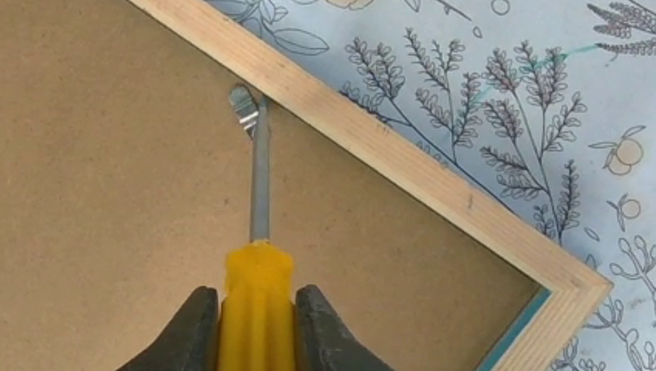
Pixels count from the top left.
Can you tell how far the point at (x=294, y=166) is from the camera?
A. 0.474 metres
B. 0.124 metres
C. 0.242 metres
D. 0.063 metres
C
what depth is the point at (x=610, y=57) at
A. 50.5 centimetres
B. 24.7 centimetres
B
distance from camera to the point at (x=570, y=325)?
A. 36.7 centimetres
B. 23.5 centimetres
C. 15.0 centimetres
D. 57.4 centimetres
B
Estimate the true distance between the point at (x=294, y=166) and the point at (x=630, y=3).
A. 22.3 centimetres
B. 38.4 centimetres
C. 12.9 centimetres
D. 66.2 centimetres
C
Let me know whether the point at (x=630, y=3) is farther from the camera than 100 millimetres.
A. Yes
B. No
A
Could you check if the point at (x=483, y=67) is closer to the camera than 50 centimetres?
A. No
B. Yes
B
